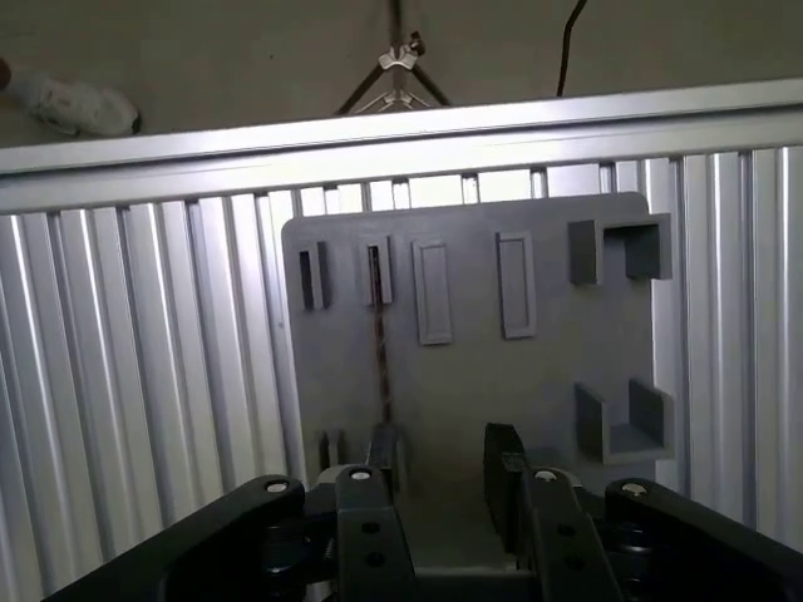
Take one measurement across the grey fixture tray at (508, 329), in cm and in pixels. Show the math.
Real size: about 20.6 cm
Edges: (298, 385), (652, 356)
Size in pixels = sqrt((652 - 298)^2 + (385 - 356)^2) = 355 px
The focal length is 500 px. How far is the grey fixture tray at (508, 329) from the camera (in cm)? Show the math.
Depth = focal length * real size / size in pixels = 500 * 20.6 / 355 = 29.0 cm
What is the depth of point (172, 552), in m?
0.082
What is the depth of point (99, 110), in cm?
99.8
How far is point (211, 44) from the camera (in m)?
1.016
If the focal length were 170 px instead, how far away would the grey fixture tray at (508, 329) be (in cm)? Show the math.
Depth = focal length * real size / size in pixels = 170 * 20.6 / 355 = 9.9 cm
